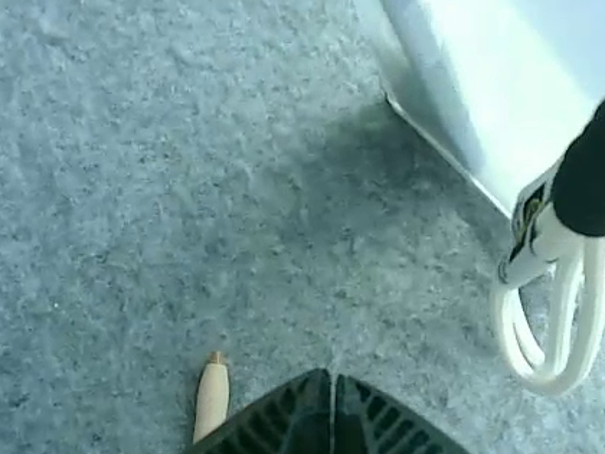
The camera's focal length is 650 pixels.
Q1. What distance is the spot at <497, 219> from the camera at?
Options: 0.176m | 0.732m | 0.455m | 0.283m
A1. 0.283m

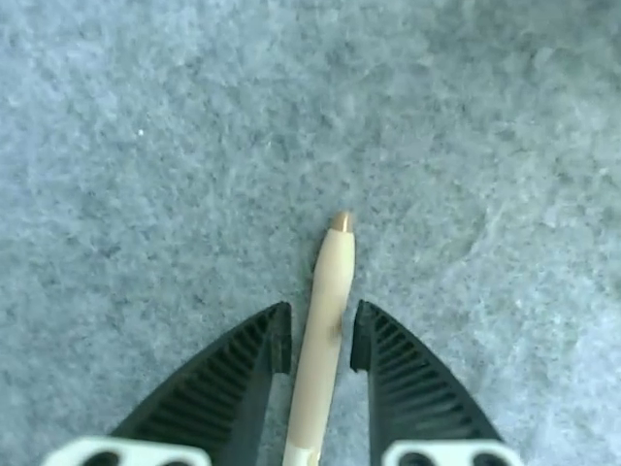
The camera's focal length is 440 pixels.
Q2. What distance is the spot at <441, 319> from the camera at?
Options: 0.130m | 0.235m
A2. 0.130m

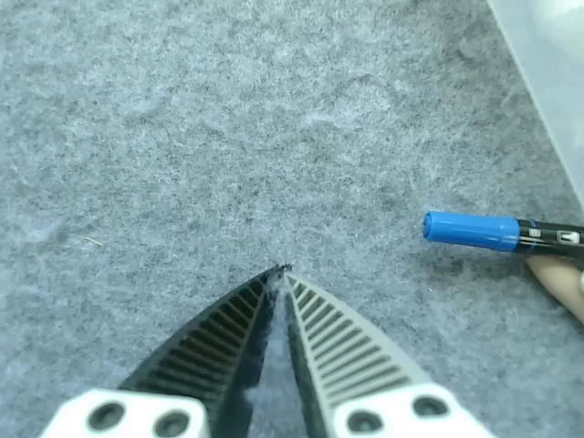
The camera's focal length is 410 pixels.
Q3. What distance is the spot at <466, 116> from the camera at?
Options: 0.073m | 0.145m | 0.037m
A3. 0.145m

